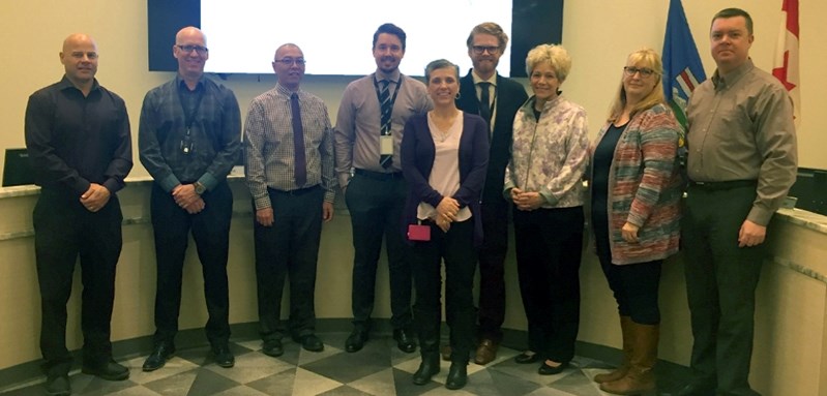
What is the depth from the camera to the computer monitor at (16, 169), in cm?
310.9
